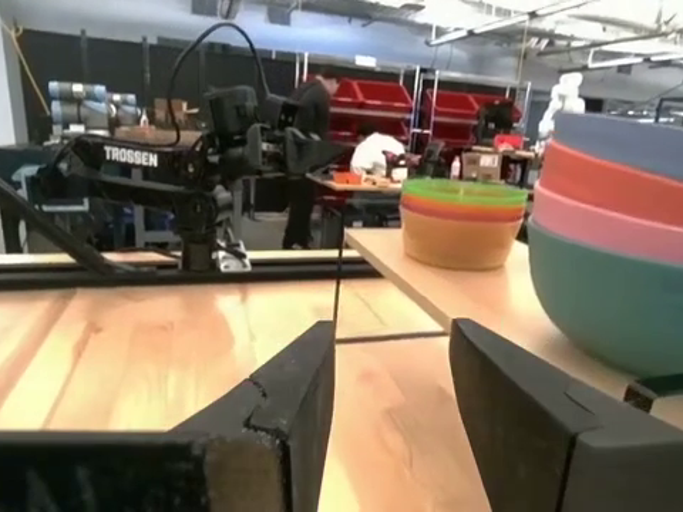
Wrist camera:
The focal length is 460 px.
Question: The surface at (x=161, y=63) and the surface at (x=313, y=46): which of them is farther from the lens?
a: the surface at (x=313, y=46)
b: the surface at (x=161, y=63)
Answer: a

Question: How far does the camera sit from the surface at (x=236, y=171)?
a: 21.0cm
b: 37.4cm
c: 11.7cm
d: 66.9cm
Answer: d

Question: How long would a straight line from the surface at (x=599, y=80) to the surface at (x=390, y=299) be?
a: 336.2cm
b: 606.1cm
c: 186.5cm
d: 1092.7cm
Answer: b

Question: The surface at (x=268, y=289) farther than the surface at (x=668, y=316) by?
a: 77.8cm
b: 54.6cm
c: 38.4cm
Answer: b

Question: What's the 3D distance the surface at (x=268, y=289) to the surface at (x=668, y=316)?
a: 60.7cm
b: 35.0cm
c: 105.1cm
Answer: a

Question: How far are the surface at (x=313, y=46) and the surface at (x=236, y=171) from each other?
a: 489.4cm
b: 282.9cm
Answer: a

